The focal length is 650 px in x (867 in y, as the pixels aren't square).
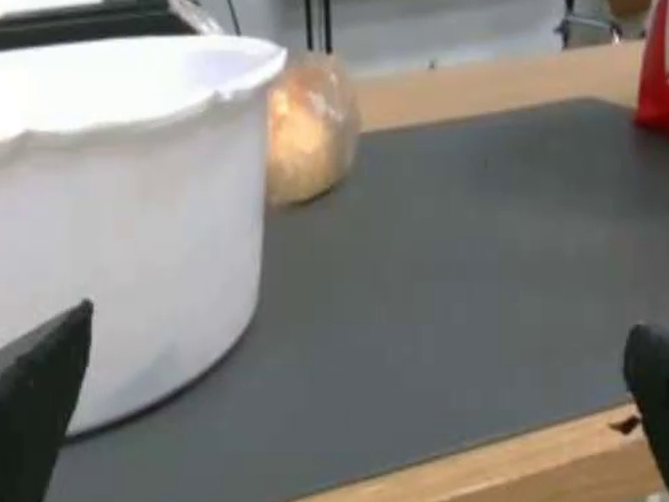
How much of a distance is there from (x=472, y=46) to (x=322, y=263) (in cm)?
314.1

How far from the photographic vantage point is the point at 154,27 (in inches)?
26.27

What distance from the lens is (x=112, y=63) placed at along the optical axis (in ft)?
1.254

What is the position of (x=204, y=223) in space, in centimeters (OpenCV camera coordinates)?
(-5.1, -0.8, 25.9)

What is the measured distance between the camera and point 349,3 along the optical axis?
308.3cm

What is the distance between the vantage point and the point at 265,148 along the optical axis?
0.289 metres

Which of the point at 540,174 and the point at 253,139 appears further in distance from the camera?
the point at 540,174

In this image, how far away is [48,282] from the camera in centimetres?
22.4

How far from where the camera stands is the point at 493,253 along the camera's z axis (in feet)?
1.213

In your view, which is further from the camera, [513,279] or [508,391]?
[513,279]

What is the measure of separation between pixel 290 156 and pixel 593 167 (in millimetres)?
221

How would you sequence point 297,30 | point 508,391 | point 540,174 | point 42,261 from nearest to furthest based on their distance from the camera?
point 42,261
point 508,391
point 540,174
point 297,30

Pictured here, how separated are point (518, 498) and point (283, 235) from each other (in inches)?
8.43

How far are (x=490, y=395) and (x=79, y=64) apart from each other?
0.274 metres

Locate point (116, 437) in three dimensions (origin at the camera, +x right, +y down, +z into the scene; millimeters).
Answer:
(-86, 55, 250)

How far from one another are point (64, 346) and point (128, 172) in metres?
0.121

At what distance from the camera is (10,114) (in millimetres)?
372

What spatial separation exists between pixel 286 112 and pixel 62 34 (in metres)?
0.323

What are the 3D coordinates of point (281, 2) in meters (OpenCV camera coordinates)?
(-0.241, -0.824, 2.986)

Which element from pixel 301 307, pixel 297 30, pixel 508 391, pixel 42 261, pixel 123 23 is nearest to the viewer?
pixel 42 261

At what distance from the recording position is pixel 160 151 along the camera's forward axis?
23.2 centimetres

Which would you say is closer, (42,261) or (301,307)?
(42,261)

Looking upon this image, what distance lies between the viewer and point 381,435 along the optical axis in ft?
0.803
